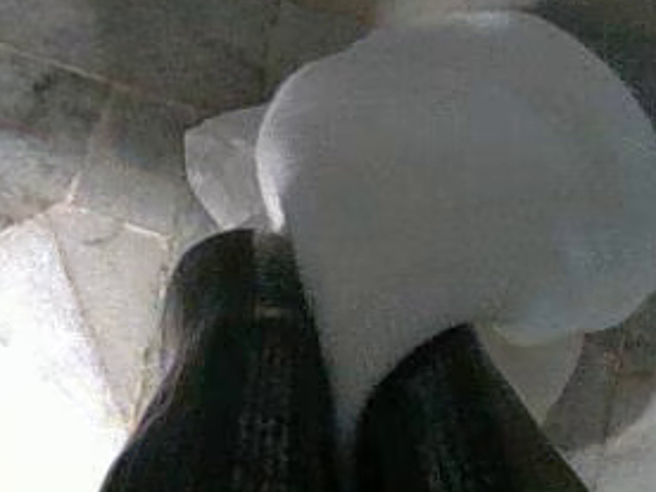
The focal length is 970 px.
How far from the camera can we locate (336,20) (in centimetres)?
61.5

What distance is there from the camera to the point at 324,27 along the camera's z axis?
615 millimetres

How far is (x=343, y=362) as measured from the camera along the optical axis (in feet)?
0.231

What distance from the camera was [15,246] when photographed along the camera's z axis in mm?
631

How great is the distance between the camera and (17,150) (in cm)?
62.2
